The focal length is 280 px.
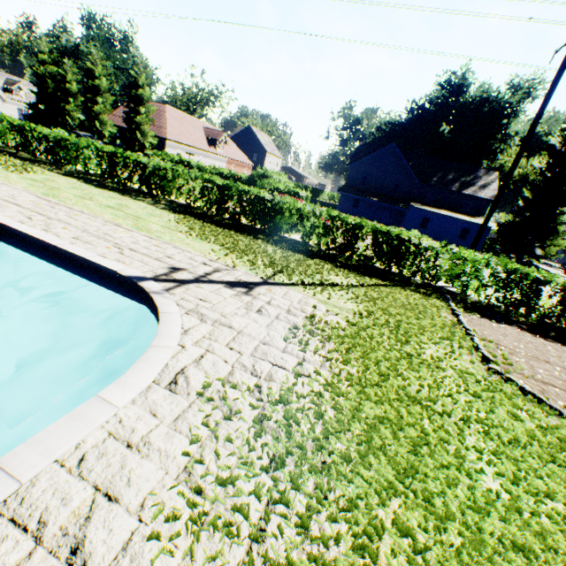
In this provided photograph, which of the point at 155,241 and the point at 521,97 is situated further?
the point at 521,97

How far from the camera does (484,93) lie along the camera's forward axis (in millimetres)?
47969

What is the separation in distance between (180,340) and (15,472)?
85.7 inches

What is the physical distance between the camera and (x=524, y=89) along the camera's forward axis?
143 feet

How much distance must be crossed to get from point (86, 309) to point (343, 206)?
44.1 m

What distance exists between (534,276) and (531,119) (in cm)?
8465

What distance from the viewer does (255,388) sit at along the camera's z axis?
3.60 meters

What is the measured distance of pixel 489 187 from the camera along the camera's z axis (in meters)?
40.5

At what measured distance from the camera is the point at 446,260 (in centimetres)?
1055

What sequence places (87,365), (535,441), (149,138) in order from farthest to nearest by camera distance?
(149,138) > (87,365) > (535,441)

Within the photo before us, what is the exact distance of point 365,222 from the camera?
11133mm

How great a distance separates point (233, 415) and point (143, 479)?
102 centimetres

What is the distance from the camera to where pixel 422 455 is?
3230mm

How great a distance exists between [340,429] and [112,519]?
225 centimetres

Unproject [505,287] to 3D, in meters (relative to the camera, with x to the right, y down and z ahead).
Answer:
(7.98, 0.17, 10.15)

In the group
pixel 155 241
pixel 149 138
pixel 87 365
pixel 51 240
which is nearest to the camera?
pixel 51 240

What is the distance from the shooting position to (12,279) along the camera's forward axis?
6.86 m

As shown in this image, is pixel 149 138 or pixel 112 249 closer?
pixel 112 249

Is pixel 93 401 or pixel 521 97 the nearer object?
pixel 93 401

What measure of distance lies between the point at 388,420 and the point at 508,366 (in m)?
4.41

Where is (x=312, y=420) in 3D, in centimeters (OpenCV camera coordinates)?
(35, 163, 336)

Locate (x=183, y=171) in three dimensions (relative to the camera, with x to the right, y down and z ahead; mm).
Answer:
(-4636, -5213, 13188)

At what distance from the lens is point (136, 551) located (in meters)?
1.90
